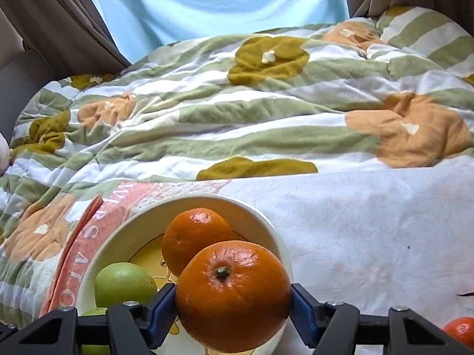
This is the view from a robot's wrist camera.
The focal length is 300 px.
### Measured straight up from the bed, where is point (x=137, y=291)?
Approximately 4.3 cm.

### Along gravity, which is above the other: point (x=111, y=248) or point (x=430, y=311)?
Point (x=111, y=248).

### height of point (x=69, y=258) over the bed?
Approximately 1.7 cm.

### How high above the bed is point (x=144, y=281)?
Approximately 3.9 cm.

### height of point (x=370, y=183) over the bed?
Approximately 0.0 cm.

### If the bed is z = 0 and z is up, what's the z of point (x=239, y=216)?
Approximately 3.1 cm.

